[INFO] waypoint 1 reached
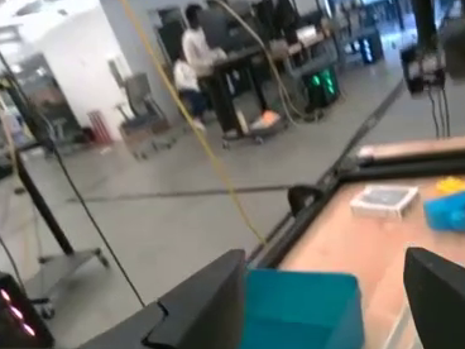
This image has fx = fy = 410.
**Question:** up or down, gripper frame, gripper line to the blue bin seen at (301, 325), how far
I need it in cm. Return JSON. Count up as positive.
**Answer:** {"up_cm": -24.5}

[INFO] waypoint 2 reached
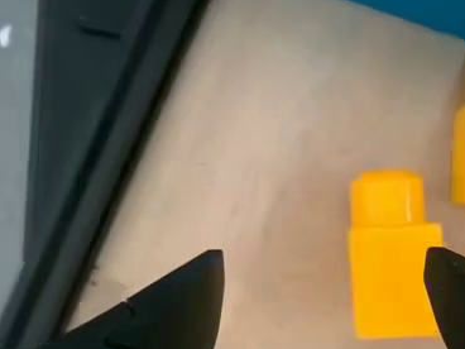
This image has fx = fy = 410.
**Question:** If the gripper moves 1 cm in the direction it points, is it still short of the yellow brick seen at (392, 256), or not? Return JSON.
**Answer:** {"value": true}

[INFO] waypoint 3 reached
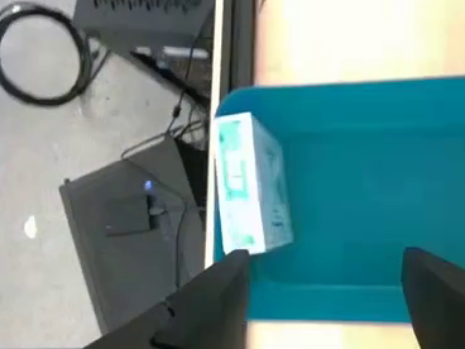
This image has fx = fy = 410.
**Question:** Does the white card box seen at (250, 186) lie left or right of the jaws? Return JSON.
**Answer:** {"value": "left"}

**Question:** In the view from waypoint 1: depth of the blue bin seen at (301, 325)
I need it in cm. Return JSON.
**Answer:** {"value_cm": 46.0}

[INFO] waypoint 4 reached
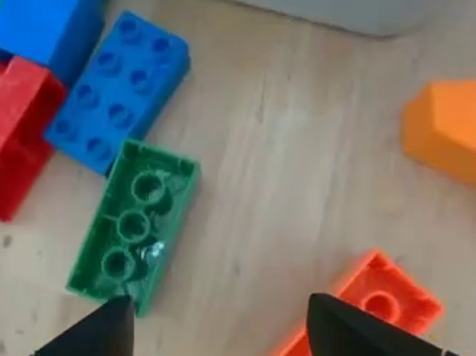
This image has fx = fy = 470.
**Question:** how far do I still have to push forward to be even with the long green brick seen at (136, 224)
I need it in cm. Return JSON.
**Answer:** {"value_cm": 7.3}

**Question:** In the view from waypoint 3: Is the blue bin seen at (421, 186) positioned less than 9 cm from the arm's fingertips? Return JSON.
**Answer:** {"value": false}

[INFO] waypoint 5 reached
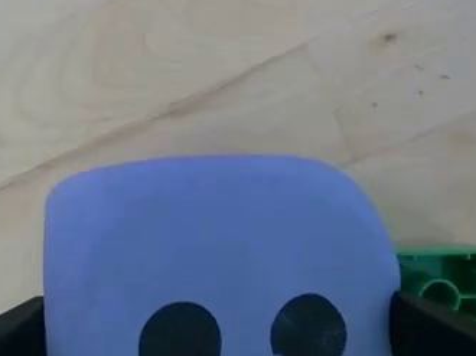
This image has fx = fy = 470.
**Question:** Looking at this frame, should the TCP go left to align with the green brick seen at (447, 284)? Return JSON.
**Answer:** {"value": false}

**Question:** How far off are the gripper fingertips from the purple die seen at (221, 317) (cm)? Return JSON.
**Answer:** {"value_cm": 1.2}

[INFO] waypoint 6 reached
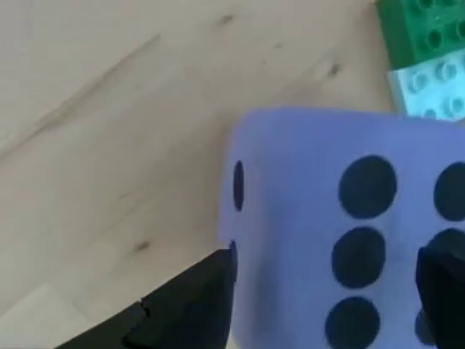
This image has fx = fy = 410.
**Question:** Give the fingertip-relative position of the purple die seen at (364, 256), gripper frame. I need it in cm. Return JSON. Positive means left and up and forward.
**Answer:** {"left_cm": -1.0, "up_cm": 0.4, "forward_cm": -0.5}

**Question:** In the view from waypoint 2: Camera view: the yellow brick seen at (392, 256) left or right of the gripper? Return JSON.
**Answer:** {"value": "right"}

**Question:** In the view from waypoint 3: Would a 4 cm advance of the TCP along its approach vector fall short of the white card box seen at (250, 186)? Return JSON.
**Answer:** {"value": true}

